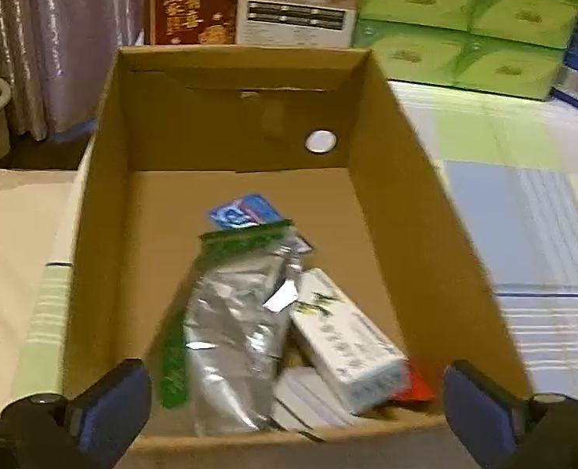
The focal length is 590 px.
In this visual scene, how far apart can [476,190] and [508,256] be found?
8.6cm

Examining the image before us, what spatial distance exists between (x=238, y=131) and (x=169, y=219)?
9.6 cm

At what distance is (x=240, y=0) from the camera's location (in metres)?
0.597

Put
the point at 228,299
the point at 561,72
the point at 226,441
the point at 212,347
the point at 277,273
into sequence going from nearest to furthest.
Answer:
the point at 226,441 → the point at 212,347 → the point at 228,299 → the point at 277,273 → the point at 561,72

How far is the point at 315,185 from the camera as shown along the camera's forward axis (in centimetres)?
52.2

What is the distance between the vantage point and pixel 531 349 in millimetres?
417

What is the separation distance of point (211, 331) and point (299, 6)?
1.363 ft

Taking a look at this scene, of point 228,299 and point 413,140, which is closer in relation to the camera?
point 228,299

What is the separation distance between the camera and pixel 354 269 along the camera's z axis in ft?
1.500

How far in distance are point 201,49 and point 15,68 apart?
4.376ft

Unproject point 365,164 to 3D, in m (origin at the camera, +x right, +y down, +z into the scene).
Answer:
(0.064, -0.059, 0.488)

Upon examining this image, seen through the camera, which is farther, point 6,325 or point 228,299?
point 6,325

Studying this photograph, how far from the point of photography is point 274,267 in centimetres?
37.9

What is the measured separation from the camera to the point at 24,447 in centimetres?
7.9

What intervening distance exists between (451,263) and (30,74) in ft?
5.055

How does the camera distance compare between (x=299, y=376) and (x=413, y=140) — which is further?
(x=413, y=140)

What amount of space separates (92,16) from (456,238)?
149.6 centimetres

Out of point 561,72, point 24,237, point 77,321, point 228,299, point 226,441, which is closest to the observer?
point 226,441

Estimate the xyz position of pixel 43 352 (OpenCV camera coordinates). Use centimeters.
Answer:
(-17.0, 8.2, 37.4)

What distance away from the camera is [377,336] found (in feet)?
1.079

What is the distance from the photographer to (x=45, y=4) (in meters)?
1.424

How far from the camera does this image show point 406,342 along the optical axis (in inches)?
15.75

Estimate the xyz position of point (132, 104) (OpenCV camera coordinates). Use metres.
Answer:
(-0.129, -0.107, 0.463)
